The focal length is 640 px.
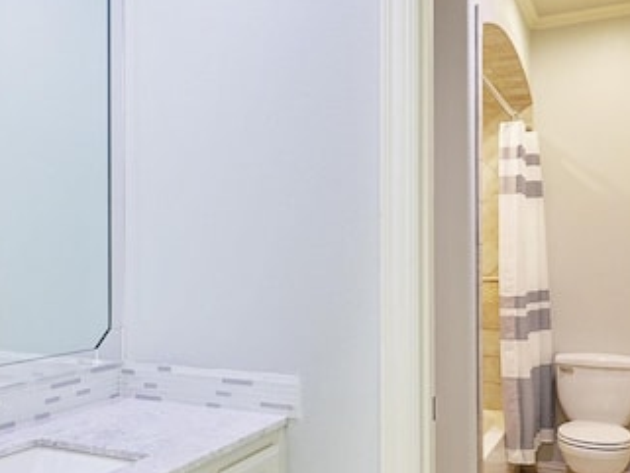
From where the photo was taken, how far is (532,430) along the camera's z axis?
3.27 metres

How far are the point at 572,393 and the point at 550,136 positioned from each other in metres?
1.48

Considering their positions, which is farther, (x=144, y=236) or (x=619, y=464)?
(x=619, y=464)

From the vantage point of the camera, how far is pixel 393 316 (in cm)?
137

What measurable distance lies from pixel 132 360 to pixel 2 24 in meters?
0.87

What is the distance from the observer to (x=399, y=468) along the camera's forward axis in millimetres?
1351

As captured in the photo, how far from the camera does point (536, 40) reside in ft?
12.5

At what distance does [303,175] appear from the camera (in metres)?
1.51

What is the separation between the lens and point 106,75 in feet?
5.69

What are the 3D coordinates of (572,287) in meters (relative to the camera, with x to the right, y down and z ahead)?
(1.49, 0.30, 3.66)

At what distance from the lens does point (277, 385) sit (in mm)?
1502

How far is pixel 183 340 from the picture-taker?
164cm

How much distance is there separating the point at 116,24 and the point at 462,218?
53.7 inches

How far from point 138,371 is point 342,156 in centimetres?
79

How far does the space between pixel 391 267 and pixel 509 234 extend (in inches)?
86.7

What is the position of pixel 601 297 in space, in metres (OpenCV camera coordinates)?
(1.63, 0.35, 3.58)

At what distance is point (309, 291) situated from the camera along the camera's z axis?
1.49 m

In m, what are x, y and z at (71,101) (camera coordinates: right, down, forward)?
(-0.62, -0.34, 1.66)

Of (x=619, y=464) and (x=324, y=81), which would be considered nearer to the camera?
(x=324, y=81)

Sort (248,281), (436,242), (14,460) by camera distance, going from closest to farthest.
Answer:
(14,460)
(248,281)
(436,242)

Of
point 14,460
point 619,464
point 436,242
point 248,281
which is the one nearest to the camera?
point 14,460

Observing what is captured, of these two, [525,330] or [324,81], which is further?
[525,330]

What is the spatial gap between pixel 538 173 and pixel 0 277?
2965 mm
